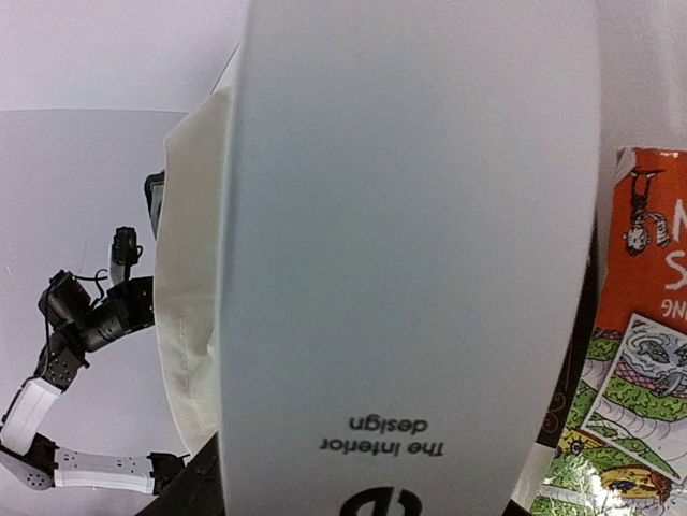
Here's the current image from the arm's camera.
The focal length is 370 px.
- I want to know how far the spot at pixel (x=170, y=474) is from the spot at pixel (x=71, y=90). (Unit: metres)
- 0.811 metres
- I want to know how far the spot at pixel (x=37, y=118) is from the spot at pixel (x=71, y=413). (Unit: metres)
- 0.696 metres
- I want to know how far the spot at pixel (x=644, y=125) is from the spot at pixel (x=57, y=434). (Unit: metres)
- 1.032 metres
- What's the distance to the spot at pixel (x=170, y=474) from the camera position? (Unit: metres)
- 0.575 metres
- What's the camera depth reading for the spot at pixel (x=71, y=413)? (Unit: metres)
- 0.654 metres
